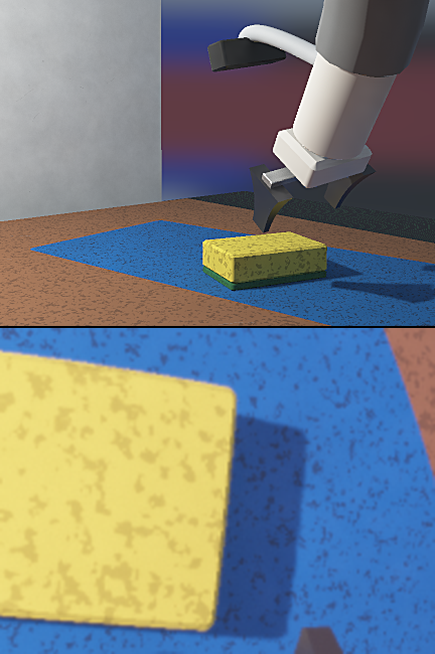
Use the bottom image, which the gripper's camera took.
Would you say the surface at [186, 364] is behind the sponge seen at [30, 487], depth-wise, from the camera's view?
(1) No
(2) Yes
(2) Yes
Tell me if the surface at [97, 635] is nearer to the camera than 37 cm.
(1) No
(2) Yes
(2) Yes
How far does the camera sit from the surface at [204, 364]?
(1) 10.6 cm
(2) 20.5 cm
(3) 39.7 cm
(2) 20.5 cm
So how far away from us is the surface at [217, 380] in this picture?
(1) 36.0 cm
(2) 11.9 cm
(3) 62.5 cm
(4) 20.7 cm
(4) 20.7 cm
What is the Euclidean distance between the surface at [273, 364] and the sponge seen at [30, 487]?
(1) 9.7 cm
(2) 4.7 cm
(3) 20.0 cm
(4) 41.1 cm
(1) 9.7 cm
